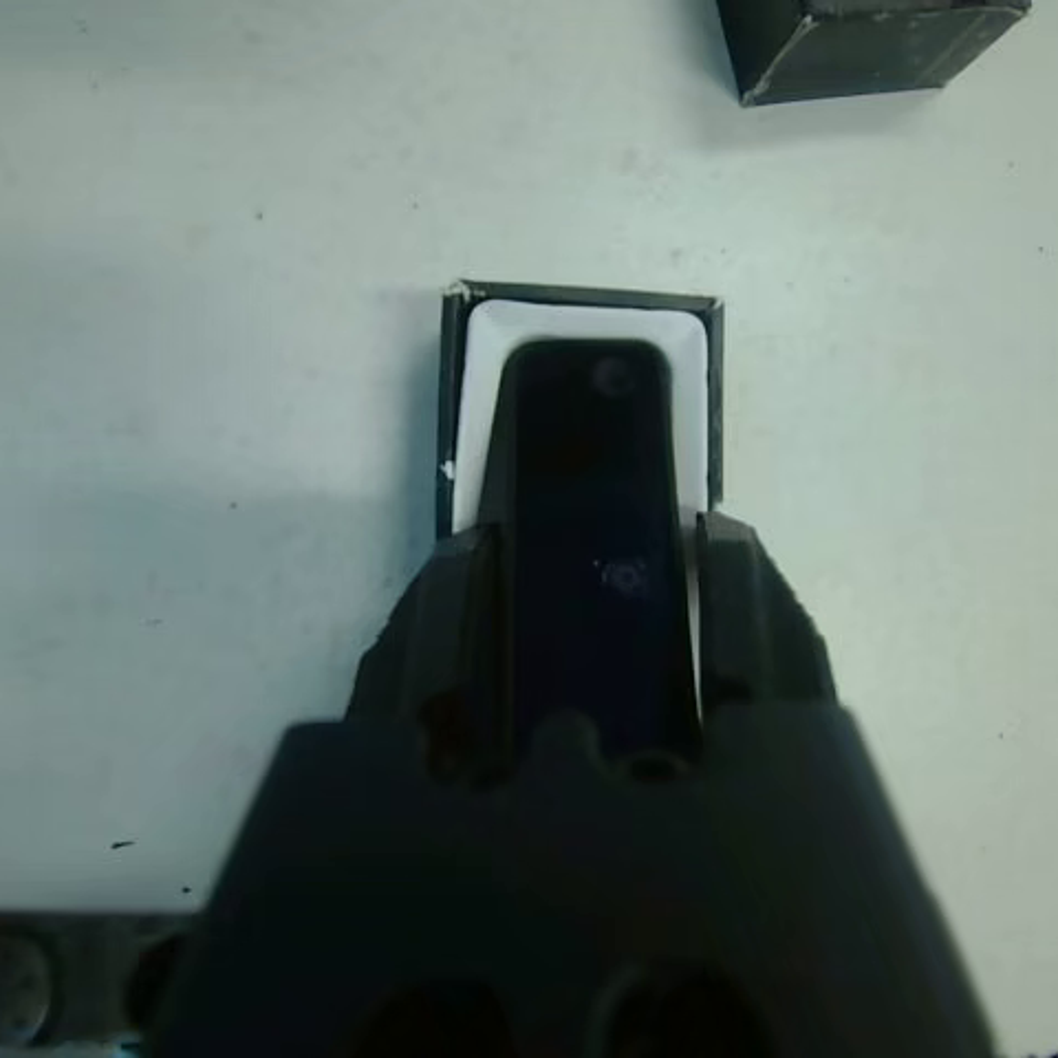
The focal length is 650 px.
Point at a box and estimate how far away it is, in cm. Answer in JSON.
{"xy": [794, 49], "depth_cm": 12.6}
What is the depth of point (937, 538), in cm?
15.9
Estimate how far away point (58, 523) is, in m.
0.12
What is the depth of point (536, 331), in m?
0.11
